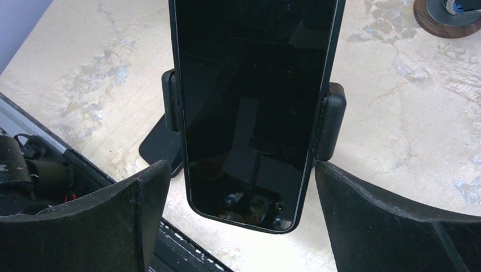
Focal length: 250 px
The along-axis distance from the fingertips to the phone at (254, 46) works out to 2 cm.
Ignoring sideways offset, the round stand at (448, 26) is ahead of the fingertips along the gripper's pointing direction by 24 cm.
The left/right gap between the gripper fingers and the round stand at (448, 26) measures 27 cm to the right.
